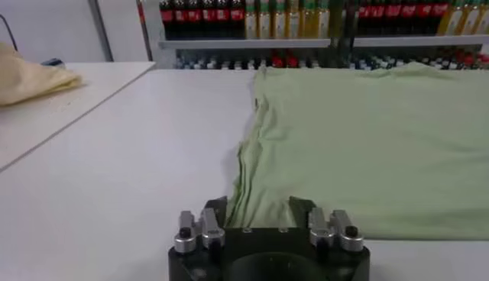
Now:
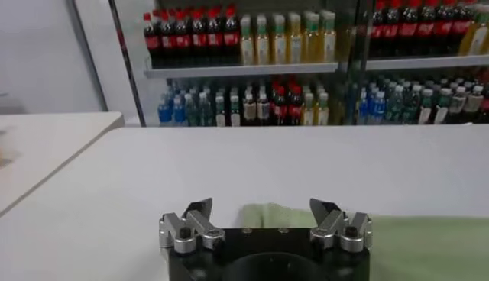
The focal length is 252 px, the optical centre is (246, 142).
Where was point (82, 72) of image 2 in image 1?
[96, 46]
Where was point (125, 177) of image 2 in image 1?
[169, 90]
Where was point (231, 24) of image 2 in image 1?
[238, 1]
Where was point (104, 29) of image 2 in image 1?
[118, 5]
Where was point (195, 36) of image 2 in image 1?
[205, 11]
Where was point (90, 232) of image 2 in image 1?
[155, 110]
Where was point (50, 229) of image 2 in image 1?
[130, 109]
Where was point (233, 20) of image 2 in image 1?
out of view
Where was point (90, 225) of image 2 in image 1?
[154, 108]
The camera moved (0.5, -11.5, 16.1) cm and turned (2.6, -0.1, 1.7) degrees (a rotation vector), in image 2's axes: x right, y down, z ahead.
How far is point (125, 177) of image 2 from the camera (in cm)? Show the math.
Match in image 1: (169, 90)
Lens distortion: small
Without the rotation = (169, 90) rotated by (-2.6, 0.1, -1.7) degrees = (169, 104)
Disparity in y = 104 - 177 = -73 px
Pixels from centre = 104 - 142 = -38 px
Depth = (focal length * move down - pixels from centre * move ahead) / disparity = (252 * (-11.5) - (-38) * 16.1) / (-73) = (-2898 - (-611.8)) / (-73) = -2286.2 / (-73) = 31.3 cm
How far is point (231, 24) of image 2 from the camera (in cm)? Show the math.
Match in image 1: (238, 1)
Lens distortion: small
Without the rotation = (238, 1) rotated by (-2.6, 0.1, -1.7) degrees = (235, 16)
Disparity in y = 16 - 24 = -8 px, too small to triangulate
Depth: about 103.7 cm
